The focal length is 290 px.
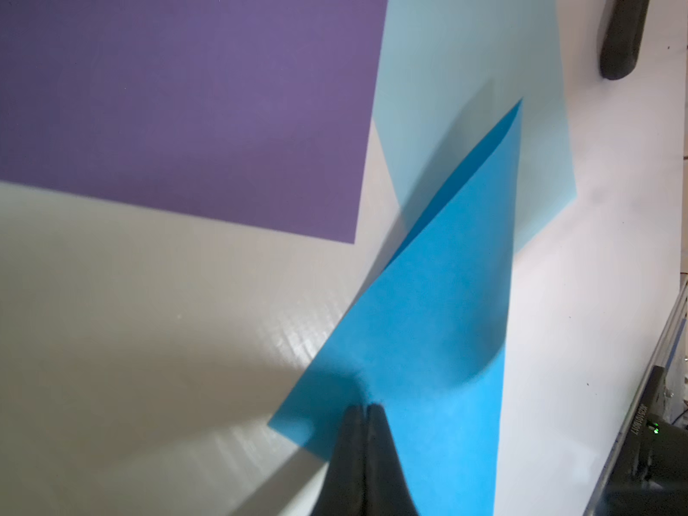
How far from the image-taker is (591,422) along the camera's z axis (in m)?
0.234

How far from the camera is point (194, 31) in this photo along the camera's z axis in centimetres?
6.3

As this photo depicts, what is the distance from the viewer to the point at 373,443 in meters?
0.076

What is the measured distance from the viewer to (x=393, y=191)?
0.097 m

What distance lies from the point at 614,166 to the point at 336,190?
25.7 cm

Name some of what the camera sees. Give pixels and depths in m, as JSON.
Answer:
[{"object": "purple sheet", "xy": [154, 111], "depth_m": 0.061}]

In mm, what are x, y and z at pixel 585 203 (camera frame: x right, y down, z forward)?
(170, -36, 190)

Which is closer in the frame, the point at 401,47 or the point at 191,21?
the point at 191,21

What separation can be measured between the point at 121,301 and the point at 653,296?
49.3cm

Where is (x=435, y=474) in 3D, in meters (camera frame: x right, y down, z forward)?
(0.040, 0.088, 0.123)

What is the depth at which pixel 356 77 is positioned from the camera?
0.083 m

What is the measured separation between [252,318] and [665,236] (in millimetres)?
491

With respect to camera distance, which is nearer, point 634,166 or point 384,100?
point 384,100

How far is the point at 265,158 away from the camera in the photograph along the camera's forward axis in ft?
0.239

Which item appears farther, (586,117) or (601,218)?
(601,218)

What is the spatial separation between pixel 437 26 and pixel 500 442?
0.624 ft

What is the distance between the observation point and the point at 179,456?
0.074m

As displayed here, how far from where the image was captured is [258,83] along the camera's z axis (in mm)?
70
